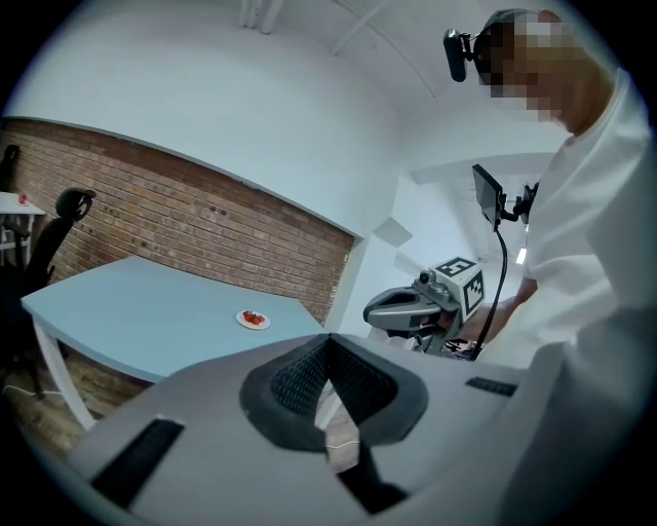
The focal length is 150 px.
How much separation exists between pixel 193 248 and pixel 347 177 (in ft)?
3.82

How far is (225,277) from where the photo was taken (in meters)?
0.89

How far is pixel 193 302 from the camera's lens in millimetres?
529

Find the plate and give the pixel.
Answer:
(253, 321)

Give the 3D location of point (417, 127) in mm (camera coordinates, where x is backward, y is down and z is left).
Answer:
(-1195, -1403, -938)

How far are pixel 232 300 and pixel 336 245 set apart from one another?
0.88 metres

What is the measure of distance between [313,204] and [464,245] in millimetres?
3170

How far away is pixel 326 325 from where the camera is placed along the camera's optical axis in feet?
4.42

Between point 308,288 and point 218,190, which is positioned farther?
point 308,288

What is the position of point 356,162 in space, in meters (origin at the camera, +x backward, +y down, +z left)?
(-1.118, -0.792, -0.230)

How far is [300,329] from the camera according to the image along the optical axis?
71.8 cm

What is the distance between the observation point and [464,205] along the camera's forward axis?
2.32 m

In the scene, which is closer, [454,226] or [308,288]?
[308,288]

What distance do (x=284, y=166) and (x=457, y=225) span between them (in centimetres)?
287.9

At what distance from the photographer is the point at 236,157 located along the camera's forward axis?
0.70m

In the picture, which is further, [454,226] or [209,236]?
[454,226]

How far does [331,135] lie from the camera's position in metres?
0.97

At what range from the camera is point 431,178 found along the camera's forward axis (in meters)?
1.13
